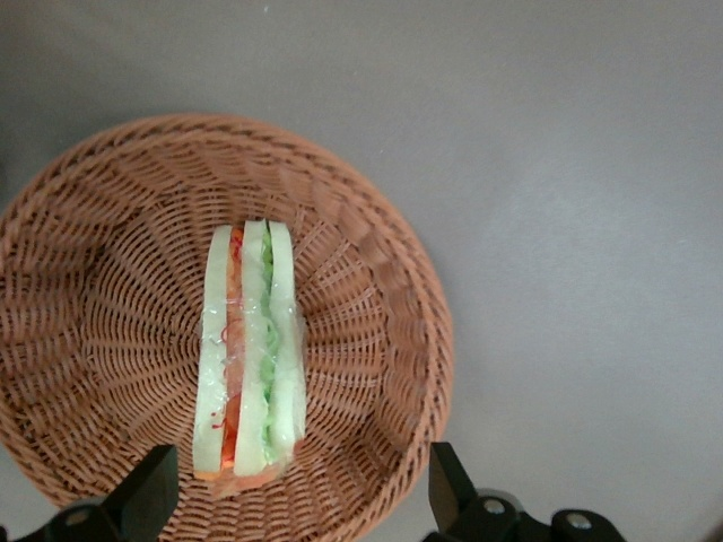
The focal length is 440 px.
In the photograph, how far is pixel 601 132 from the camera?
0.928 ft

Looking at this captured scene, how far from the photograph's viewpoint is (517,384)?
0.316m

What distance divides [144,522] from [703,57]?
37.4 cm

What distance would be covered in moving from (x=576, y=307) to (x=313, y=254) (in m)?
0.186

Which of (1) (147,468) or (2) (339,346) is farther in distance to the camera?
(2) (339,346)

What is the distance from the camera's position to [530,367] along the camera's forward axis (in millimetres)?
313

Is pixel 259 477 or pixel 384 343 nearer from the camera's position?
pixel 259 477

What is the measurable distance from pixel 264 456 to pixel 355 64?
0.235m

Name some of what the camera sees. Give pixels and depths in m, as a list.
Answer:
- basket [419, 338]: 0.263 m
- sandwich [250, 357]: 0.218 m

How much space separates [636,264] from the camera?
0.298m

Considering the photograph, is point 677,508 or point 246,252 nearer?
point 246,252

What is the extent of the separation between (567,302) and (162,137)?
0.909 ft

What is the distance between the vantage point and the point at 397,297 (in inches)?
10.84

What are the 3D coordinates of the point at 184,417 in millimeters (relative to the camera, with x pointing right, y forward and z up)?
(-128, 311, -100)

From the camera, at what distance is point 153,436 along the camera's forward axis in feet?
1.035

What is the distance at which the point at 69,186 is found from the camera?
248 millimetres

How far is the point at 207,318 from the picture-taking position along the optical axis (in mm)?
231

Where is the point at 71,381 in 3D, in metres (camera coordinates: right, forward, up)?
(-0.204, 0.303, -0.073)
